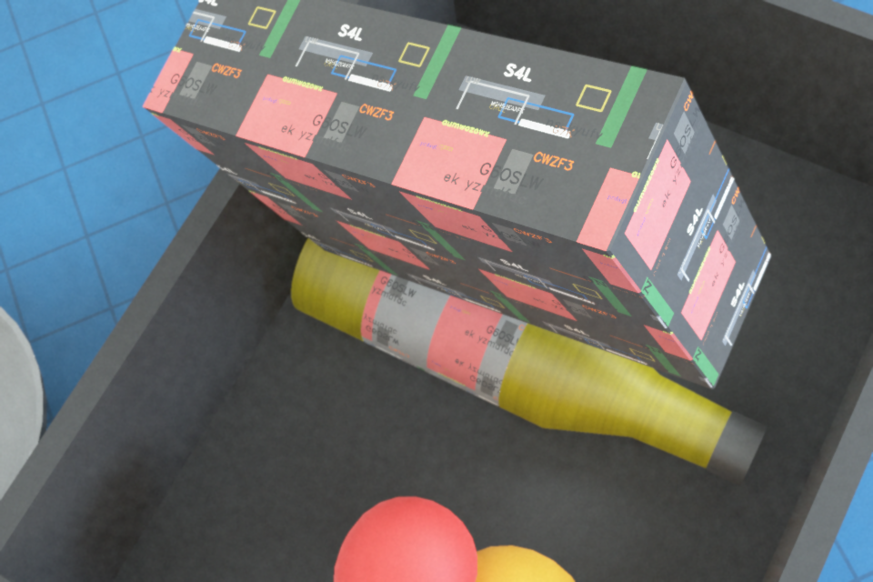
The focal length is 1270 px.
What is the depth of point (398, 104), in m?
0.437
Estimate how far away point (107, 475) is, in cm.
56.5
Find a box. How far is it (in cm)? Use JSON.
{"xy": [479, 170], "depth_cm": 41.3}
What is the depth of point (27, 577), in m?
0.537
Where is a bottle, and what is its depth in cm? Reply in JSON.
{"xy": [522, 365], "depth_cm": 58.1}
